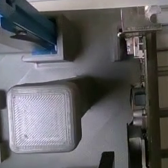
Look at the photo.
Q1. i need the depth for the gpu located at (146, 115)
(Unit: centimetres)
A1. 17.3 cm

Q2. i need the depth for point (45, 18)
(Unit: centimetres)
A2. 18.9 cm

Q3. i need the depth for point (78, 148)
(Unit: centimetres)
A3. 25.6 cm

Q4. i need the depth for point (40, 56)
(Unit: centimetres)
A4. 21.7 cm

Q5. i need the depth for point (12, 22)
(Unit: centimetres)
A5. 13.9 cm

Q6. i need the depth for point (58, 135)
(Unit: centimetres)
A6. 11.4 cm

